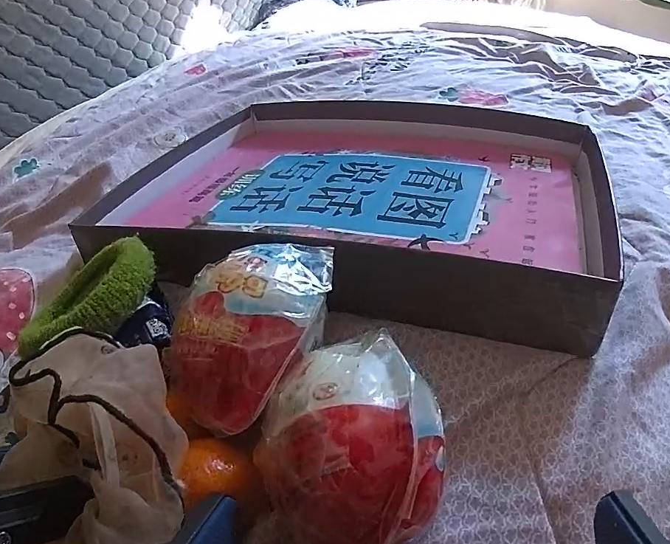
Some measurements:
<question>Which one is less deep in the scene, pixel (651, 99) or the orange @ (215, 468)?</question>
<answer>orange @ (215, 468)</answer>
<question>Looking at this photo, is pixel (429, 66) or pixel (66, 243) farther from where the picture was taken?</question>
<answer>pixel (429, 66)</answer>
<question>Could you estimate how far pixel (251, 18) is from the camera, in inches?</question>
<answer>49.4</answer>
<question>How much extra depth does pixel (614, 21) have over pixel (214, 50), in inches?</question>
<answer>49.9</answer>
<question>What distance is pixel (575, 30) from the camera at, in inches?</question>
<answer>36.9</answer>
